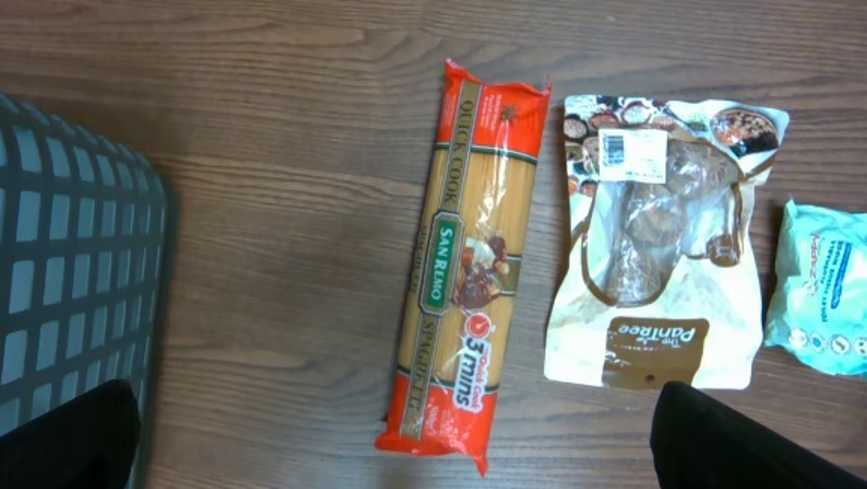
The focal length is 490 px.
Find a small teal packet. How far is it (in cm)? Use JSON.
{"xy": [818, 303], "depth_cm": 35.5}
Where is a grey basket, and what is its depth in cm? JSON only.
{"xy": [36, 205], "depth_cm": 24.3}
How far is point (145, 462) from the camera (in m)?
0.440
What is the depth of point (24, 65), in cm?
44.6
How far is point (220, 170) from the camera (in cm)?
42.7
